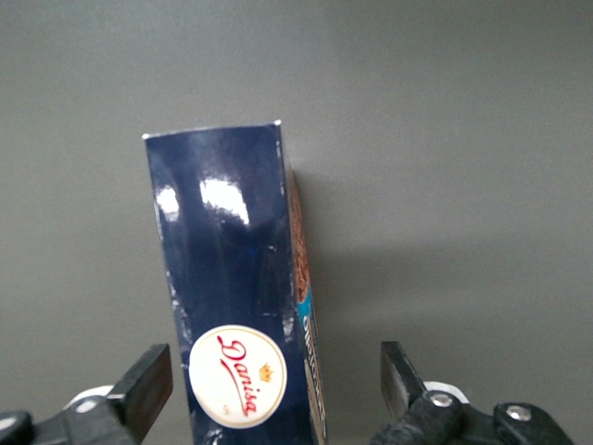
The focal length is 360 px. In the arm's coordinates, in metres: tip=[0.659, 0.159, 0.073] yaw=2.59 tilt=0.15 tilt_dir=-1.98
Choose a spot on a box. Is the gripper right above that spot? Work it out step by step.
Box: at (227, 208)
Where the gripper would land: (272, 342)
Error right in the image: about -0.008 m
Error up in the image: about 0.059 m
Image right, in the arm's axes = (cos(yaw), sin(yaw)) = (cos(2.59), sin(2.59)) = (-0.852, 0.524)
Image up, in the arm's axes = (-sin(yaw), cos(yaw)) = (-0.524, -0.852)
Move = error right * image right + error up * image up = -0.008 * (-0.852, 0.524) + 0.059 * (-0.524, -0.852) = (-0.024, -0.054) m
Target = tip + move = (0.659, 0.159) + (-0.024, -0.054) = (0.635, 0.105) m
Length of the move = sqrt((-0.024)^2 + (-0.054)^2) = 0.059 m
Lined up (within 0.02 m)? 0.059 >= 0.02, so no
